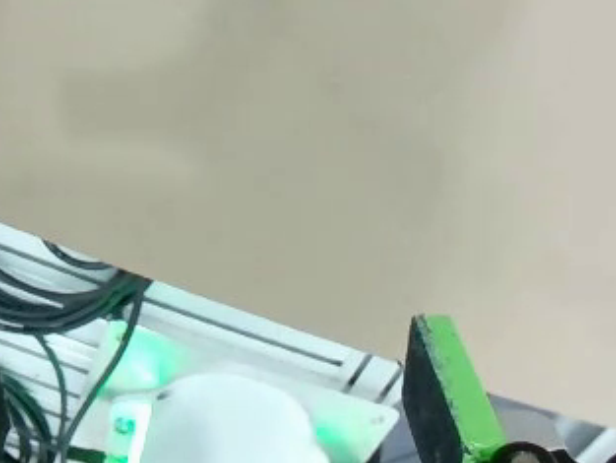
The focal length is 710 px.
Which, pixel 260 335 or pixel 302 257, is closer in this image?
pixel 302 257

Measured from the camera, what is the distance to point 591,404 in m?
0.383

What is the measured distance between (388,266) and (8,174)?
177mm

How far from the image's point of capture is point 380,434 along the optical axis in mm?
574

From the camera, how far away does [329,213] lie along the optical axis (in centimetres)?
31.3

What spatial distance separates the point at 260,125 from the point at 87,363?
0.328m

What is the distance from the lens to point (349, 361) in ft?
1.785

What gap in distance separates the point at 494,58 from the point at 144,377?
0.373 meters

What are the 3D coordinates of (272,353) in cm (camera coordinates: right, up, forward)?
(-2.5, -9.2, 53.2)

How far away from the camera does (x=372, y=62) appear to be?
10.97 inches

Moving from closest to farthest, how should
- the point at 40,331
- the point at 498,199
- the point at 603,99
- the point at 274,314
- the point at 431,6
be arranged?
1. the point at 431,6
2. the point at 603,99
3. the point at 498,199
4. the point at 274,314
5. the point at 40,331

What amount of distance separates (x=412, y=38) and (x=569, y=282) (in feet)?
0.488

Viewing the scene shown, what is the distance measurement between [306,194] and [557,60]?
0.401ft

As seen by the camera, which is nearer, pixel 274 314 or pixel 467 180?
pixel 467 180

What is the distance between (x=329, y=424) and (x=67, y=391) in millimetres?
215

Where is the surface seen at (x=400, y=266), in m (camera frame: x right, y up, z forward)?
(0.043, -0.016, 0.329)

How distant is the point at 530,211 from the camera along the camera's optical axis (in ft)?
1.042

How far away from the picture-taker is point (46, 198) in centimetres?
30.2

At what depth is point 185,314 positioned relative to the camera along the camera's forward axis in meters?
0.511

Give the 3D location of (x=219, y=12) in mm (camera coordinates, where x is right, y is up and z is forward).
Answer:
(-33, 84, 265)

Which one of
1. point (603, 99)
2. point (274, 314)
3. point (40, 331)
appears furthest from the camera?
point (40, 331)

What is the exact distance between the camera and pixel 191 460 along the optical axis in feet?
1.555
